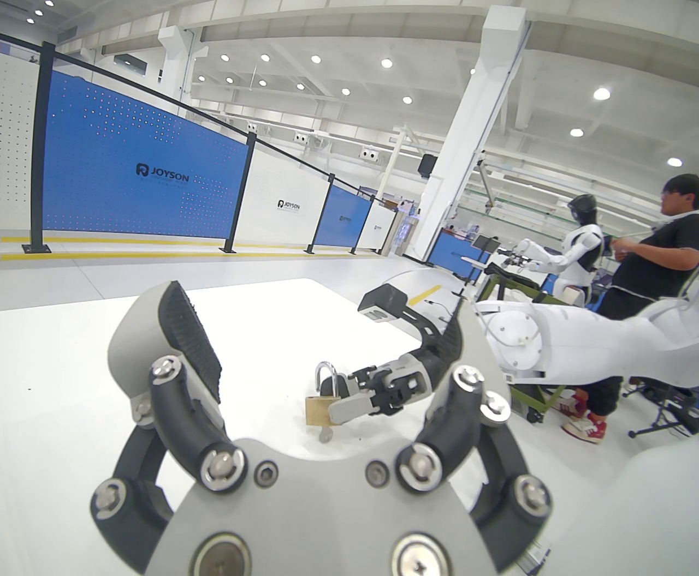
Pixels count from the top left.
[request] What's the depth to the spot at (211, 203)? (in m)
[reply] 2.331
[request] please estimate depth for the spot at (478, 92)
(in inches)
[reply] 195.4
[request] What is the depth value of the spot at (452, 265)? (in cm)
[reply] 619.3
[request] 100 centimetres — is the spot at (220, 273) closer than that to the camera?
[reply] no
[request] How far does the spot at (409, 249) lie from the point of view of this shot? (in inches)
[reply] 235.3
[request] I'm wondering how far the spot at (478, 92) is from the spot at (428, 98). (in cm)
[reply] 190.5
